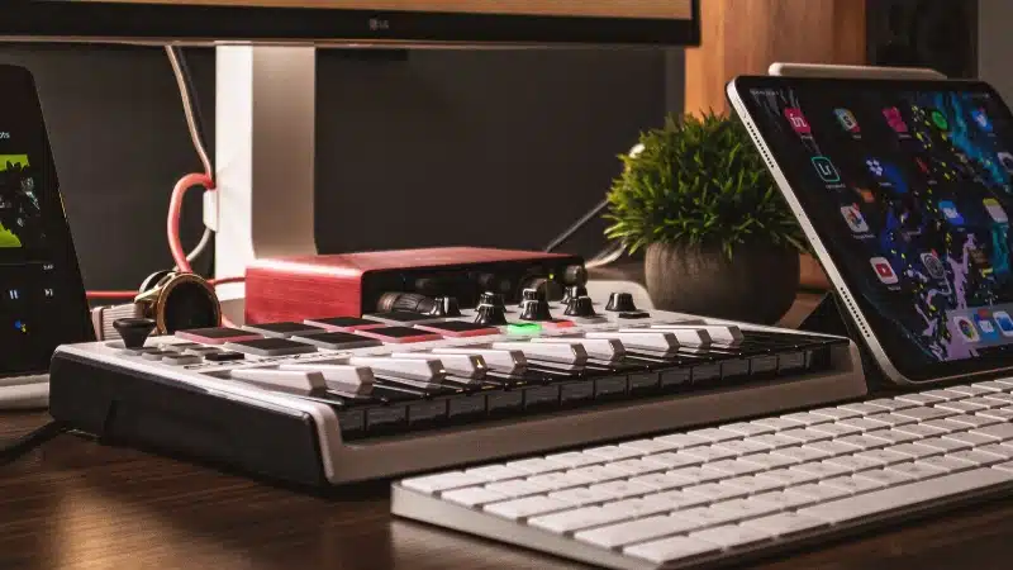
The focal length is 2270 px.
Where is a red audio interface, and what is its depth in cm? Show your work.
Pixel: (398, 278)
Endpoints: (246, 290), (583, 267)
Size in the image = sqrt((583 - 246)^2 + (290 - 267)^2) = 338 px
Actual size ≈ 19.1 cm
Depth = focal length * actual size / size in the image = 2270 * 19.1 / 338 = 128.3 cm
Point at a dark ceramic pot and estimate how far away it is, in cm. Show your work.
Pixel: (723, 280)
Endpoints: (646, 275), (798, 285)
Size in the image = sqrt((798 - 646)^2 + (285 - 275)^2) = 152 px
Actual size ≈ 9.3 cm
Depth = focal length * actual size / size in the image = 2270 * 9.3 / 152 = 138.9 cm
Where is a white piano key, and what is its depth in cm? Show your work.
Pixel: (547, 351)
Endpoints: (493, 345), (586, 356)
Size in the image = sqrt((586 - 493)^2 + (356 - 345)^2) = 94 px
Actual size ≈ 4.5 cm
Depth = focal length * actual size / size in the image = 2270 * 4.5 / 94 = 108.7 cm
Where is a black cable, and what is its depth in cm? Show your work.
Pixel: (578, 226)
Endpoints: (546, 252), (608, 200)
Size in the image = sqrt((608 - 546)^2 + (252 - 200)^2) = 81 px
Actual size ≈ 6.1 cm
Depth = focal length * actual size / size in the image = 2270 * 6.1 / 81 = 171.0 cm
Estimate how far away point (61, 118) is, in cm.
159.4
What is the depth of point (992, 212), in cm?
130.7
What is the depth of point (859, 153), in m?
1.271
